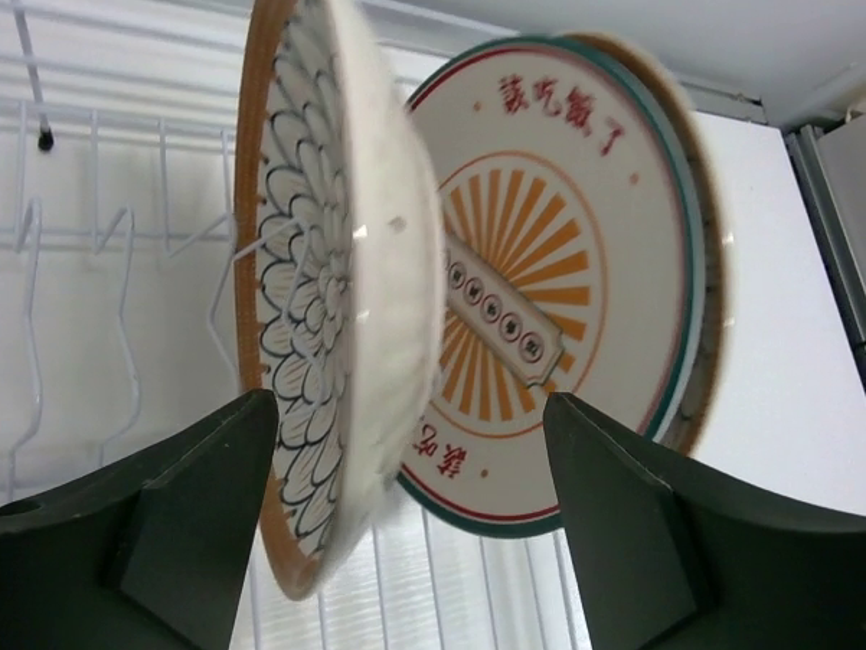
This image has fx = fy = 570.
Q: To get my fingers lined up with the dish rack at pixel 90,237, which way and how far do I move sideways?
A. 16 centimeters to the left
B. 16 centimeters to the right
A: A. 16 centimeters to the left
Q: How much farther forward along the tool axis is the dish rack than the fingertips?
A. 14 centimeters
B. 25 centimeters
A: A. 14 centimeters
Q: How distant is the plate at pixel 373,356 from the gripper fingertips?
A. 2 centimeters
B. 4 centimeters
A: B. 4 centimeters
